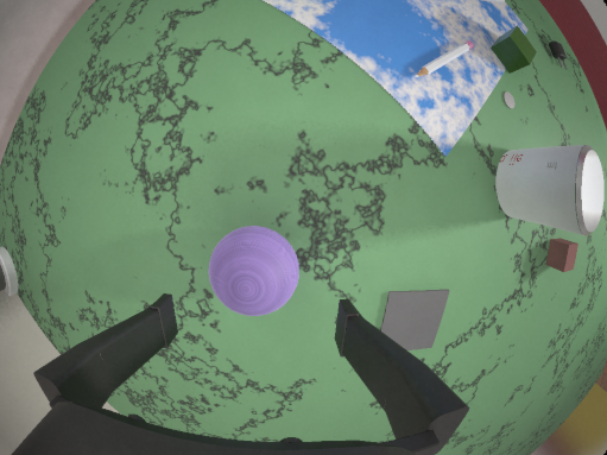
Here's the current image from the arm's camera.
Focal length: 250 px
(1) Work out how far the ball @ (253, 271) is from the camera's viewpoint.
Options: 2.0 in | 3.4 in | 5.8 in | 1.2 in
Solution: 5.8 in
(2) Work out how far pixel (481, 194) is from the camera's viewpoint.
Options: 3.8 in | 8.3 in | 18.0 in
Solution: 8.3 in
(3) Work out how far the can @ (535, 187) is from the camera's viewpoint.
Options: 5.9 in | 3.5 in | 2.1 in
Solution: 5.9 in
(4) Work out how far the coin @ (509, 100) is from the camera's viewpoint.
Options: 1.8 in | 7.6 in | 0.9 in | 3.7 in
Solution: 7.6 in
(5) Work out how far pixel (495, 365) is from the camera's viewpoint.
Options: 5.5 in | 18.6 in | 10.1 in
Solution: 10.1 in
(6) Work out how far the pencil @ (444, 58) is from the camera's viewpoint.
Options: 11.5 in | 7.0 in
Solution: 7.0 in
